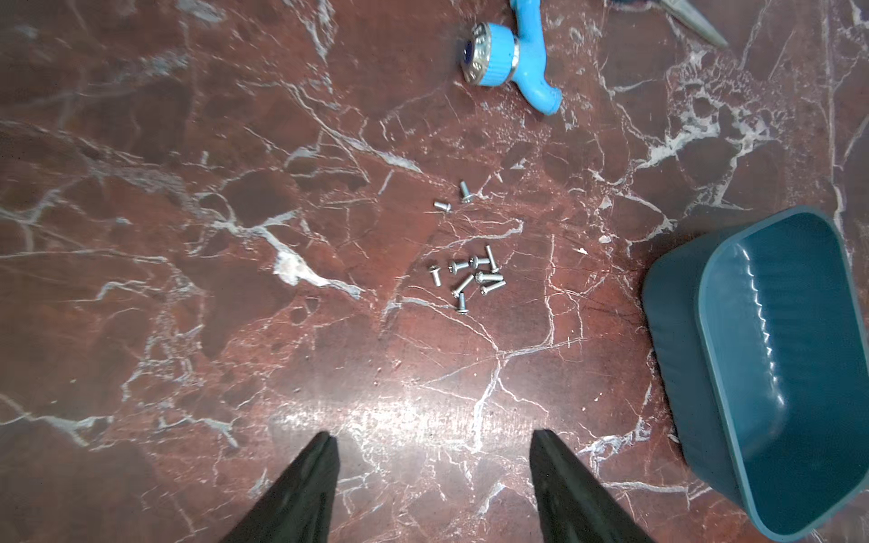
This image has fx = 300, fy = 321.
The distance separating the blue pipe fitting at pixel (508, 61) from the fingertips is 245 millimeters.
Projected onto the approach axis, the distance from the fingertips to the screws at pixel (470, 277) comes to 163 millimeters.
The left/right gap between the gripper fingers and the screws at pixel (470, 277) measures 31 millimeters to the right.
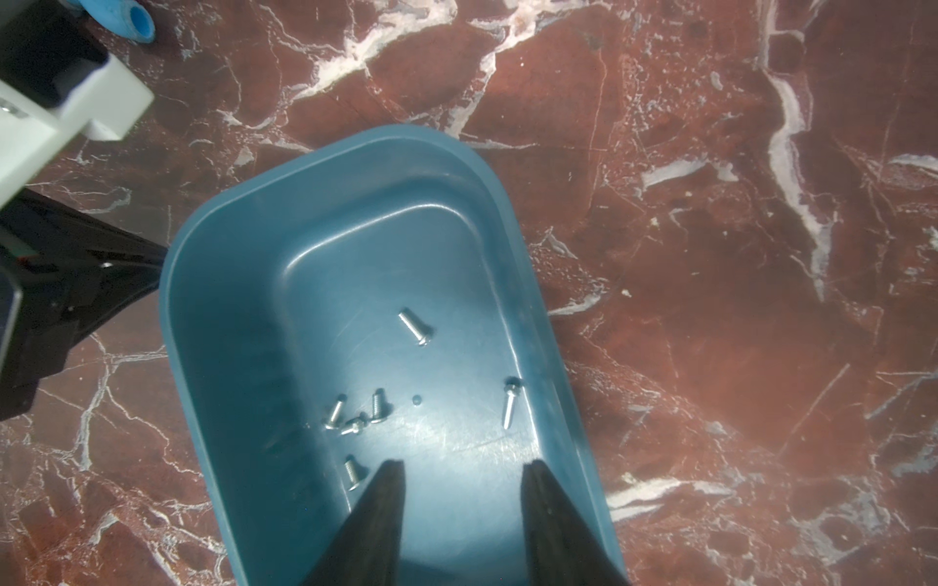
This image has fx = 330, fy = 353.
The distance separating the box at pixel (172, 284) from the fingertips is 152 millimeters.
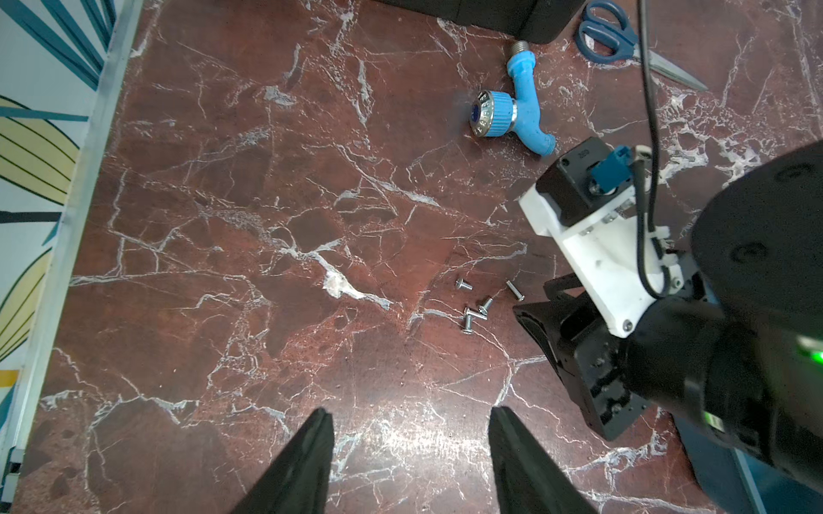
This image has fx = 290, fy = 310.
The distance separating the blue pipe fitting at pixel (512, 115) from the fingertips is 269 millimeters.
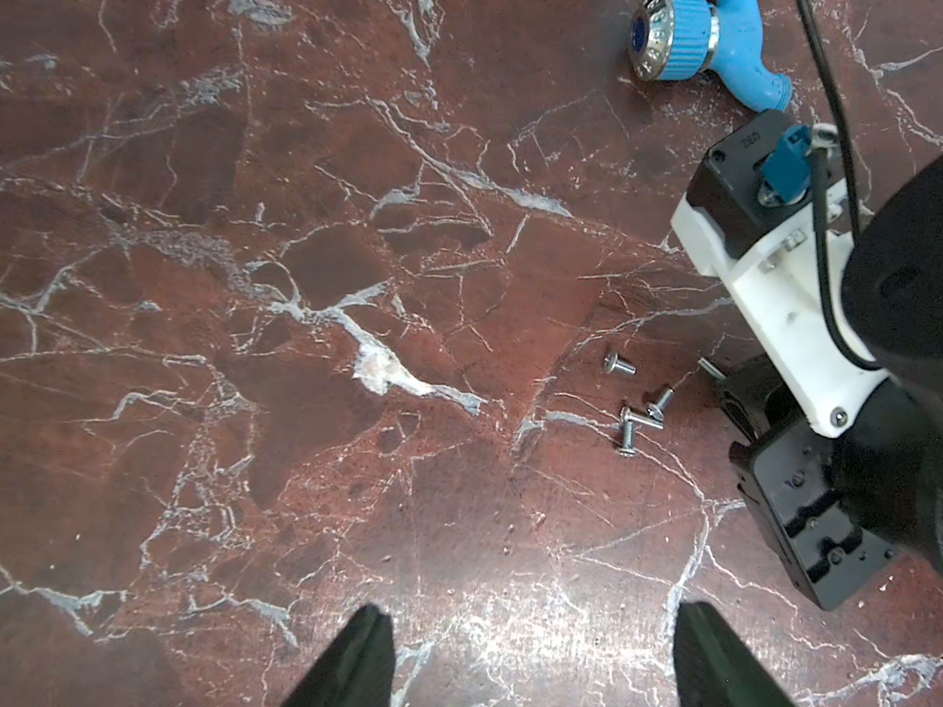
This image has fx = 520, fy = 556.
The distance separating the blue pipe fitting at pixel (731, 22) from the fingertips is 278 millimeters.
